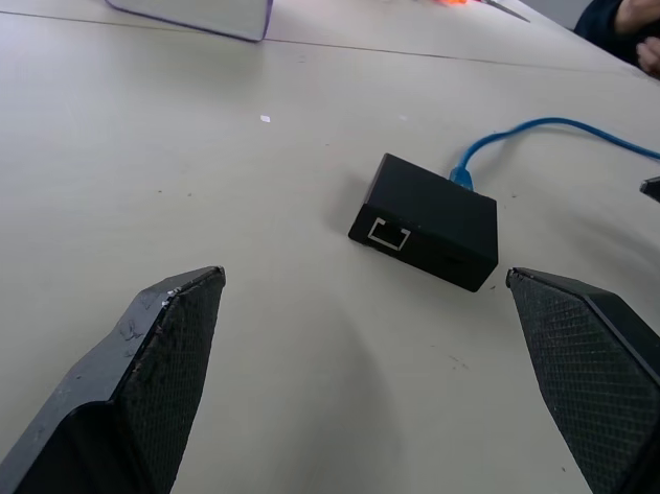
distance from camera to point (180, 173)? 163 mm
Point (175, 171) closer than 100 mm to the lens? no
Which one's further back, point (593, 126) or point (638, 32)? point (638, 32)
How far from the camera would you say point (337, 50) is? 308 mm
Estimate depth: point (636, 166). 316 mm
